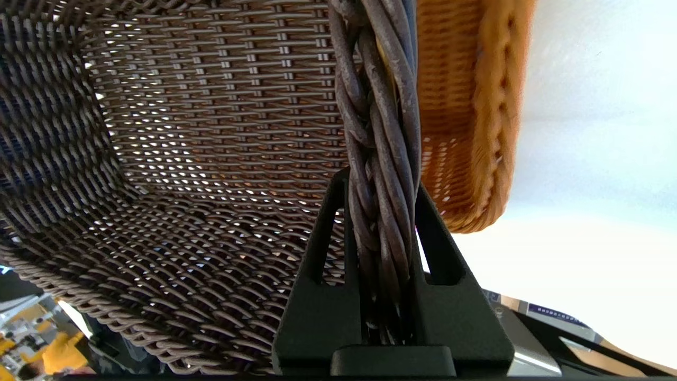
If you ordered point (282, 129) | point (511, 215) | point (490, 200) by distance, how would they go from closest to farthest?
point (490, 200) → point (282, 129) → point (511, 215)

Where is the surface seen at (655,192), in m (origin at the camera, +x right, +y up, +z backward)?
(0.232, 0.000, -0.248)

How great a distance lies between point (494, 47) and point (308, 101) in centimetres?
11.8

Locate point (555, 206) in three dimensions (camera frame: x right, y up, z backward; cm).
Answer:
(18.5, -1.1, -29.0)

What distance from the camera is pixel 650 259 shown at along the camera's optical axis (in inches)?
10.67

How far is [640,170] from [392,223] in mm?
254

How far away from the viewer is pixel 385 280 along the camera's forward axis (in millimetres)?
104

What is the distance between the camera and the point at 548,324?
1.037 feet

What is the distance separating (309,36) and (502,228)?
0.246 metres

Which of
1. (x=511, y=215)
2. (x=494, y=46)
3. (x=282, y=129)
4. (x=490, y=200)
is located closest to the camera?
(x=494, y=46)

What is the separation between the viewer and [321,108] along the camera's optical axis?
232mm

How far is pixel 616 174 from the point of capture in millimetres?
256

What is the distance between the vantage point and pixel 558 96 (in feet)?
0.824

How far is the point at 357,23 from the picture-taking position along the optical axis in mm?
92

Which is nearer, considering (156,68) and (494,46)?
(494,46)

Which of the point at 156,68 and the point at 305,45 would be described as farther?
the point at 156,68

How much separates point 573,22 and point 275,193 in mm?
239

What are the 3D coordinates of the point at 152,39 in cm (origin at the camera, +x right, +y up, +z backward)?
(-13.7, 11.2, -24.8)

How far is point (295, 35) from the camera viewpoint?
0.218 m

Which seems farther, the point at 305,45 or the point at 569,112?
the point at 569,112

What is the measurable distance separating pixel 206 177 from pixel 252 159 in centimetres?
4.7

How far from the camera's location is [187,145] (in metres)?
0.271

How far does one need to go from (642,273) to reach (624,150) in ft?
0.365
